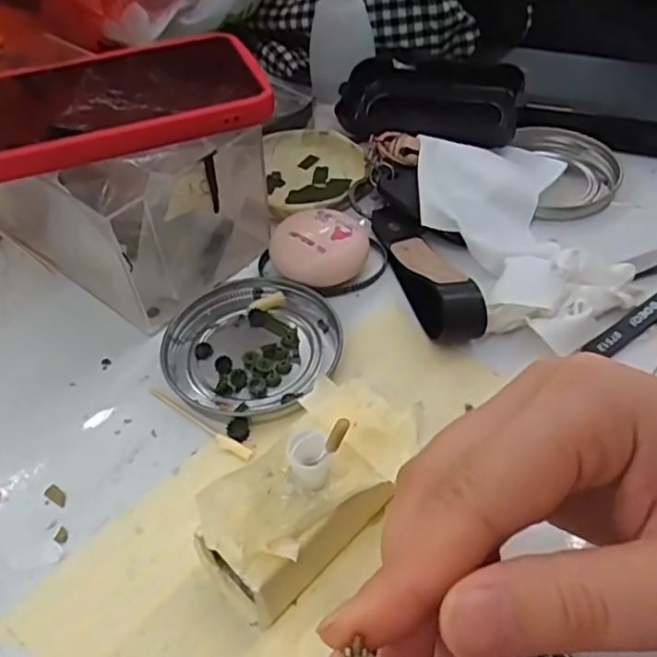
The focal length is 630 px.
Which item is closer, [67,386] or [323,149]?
[67,386]

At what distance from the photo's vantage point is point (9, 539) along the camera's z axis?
236 mm

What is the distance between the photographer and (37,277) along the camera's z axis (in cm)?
33.4

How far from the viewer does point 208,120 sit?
0.275 metres

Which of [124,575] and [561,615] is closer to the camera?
[561,615]

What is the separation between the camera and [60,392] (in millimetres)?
282

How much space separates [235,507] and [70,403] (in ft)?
0.382

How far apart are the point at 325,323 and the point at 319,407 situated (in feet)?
0.250

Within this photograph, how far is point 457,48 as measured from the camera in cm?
43.8

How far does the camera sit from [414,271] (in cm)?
30.2

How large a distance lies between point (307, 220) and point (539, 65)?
21.6 cm

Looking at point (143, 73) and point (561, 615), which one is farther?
point (143, 73)

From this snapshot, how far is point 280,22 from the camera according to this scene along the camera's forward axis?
45.4 cm

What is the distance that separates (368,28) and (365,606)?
1.243 ft

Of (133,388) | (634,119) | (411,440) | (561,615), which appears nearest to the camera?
(561,615)

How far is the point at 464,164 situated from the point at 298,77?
15.7 centimetres

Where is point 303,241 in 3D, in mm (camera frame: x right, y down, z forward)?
(-12, -42, 307)

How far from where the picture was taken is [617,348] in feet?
0.931

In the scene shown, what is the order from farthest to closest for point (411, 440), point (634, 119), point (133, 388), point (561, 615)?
point (634, 119) → point (133, 388) → point (411, 440) → point (561, 615)

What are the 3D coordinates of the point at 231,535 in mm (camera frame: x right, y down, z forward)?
(-30, 63, 193)

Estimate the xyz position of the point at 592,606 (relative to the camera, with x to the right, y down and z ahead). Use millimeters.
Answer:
(53, 56, 127)

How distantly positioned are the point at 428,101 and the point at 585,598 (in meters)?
0.340

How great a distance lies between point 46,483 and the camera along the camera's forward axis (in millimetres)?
251
